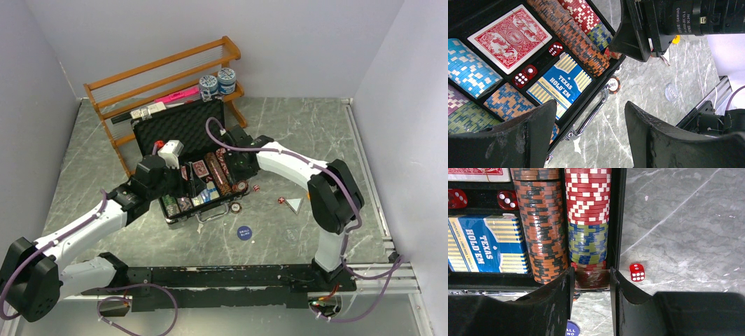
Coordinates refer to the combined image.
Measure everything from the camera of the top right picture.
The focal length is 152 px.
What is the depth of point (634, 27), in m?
0.180
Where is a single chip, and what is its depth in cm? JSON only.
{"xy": [614, 84], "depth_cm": 32.2}
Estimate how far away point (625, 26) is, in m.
0.204
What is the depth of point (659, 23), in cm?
16.8
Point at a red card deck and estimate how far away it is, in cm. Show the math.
Pixel: (511, 36)
Opposite edges: (487, 57), (534, 18)
Size in the image = √((534 - 487)² + (57 - 18)²) = 61 px
Physical size ≈ 8.9 cm
Depth = focal length × physical size / size in the image = 152 × 8.9 / 61 = 22.2 cm
